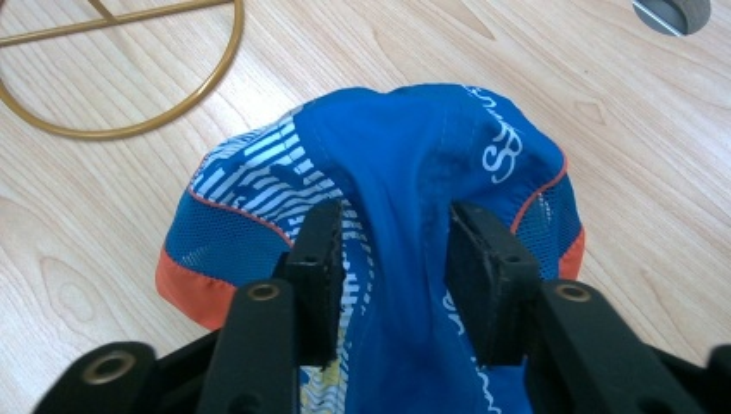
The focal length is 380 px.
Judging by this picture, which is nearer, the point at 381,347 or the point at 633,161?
the point at 381,347

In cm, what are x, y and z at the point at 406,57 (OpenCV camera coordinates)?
(2.5, -9.2, 23.1)

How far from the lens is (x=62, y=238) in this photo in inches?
8.04

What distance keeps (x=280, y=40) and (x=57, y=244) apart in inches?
6.76

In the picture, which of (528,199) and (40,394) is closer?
(528,199)

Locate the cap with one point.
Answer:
[406, 147]

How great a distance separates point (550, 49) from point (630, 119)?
64mm

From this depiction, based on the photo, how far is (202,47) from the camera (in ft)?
0.758

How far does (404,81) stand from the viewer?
0.227 m

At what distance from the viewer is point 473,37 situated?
0.771ft

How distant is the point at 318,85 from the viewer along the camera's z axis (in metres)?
0.226

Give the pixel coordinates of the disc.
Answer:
[673,9]

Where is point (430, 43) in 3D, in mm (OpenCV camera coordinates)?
(41, -102, 233)

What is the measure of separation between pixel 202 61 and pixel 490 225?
21.3cm

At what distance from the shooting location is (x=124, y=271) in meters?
0.200

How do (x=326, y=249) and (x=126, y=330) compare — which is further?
(x=126, y=330)

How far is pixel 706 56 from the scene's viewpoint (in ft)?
0.772

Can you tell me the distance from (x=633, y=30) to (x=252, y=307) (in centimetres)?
29.0

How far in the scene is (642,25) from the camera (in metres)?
0.240
